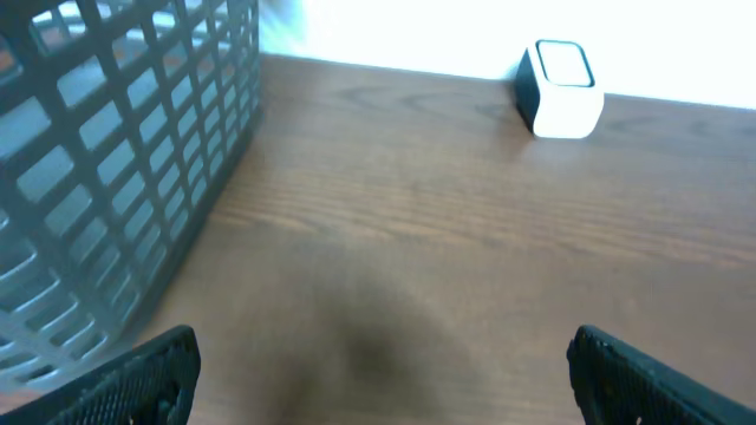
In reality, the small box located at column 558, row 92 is 10.9 centimeters wide.
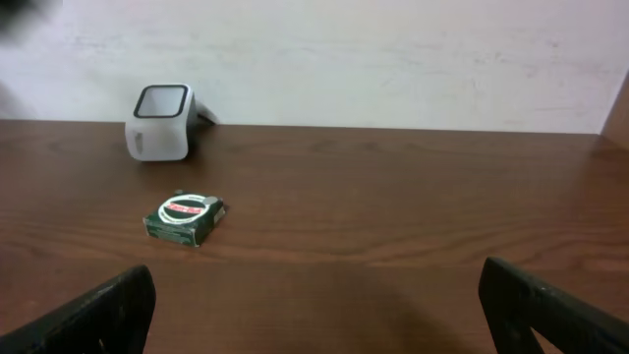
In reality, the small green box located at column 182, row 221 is 6.7 centimeters wide.
